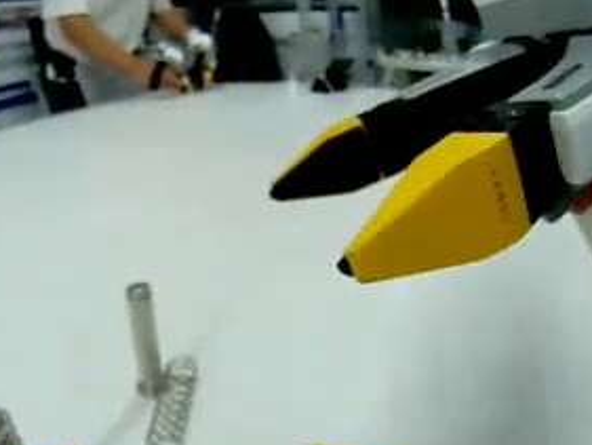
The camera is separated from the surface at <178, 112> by 1038 millimeters.
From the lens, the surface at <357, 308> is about 279 millimeters away.
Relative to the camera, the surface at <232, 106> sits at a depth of 1120 millimeters.
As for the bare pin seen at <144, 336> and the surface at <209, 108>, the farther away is the surface at <209, 108>.
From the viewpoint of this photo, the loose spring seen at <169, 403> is 185 millimeters away.
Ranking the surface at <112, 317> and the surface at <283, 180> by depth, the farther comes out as the surface at <112, 317>.
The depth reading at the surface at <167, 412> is 181 millimeters.
